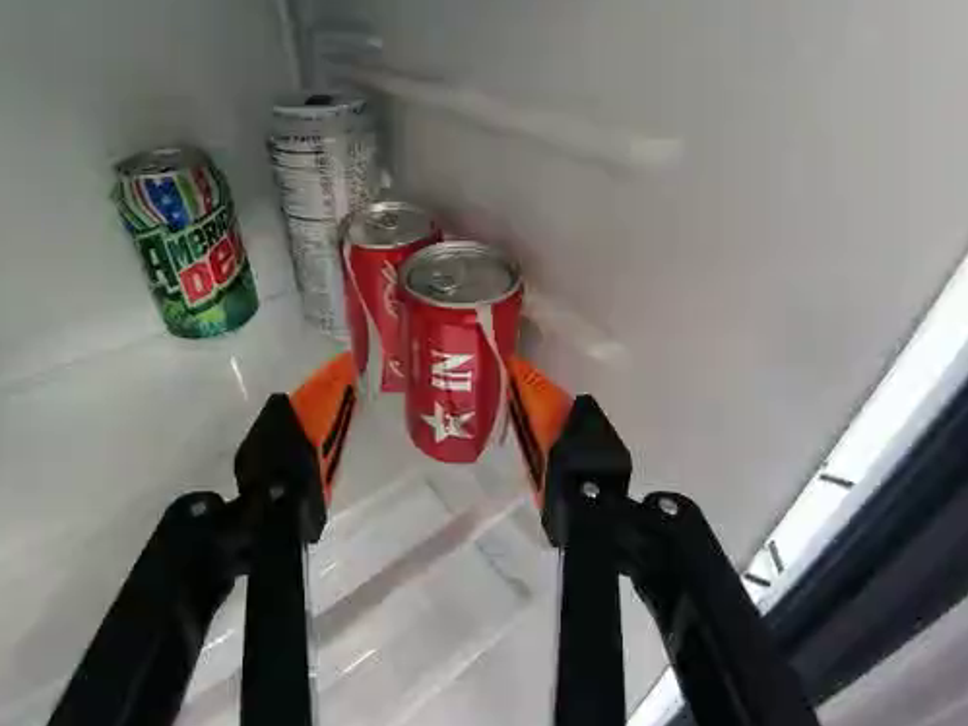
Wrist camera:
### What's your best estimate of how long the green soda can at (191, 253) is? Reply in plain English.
It measures roughly 12.7 cm.

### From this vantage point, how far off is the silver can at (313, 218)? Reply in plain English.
Looks like 27.1 cm.

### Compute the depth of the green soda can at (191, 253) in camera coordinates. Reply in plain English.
That's 28.7 cm.

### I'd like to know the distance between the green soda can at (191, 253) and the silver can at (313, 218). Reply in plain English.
8.5 cm

